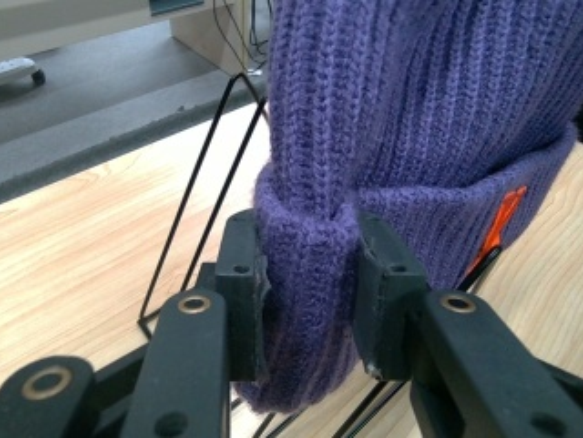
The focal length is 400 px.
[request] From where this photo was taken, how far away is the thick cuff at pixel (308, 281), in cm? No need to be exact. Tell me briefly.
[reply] 9 cm, roughly.
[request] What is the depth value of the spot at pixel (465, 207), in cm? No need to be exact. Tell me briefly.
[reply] Approximately 11 cm.
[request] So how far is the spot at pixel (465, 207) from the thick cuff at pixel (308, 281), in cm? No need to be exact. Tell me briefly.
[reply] 5 cm
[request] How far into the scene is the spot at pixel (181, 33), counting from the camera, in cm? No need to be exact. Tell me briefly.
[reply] Roughly 185 cm.
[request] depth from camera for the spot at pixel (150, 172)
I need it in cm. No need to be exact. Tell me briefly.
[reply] 41 cm or so.
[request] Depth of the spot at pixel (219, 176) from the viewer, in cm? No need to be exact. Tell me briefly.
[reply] Roughly 42 cm.
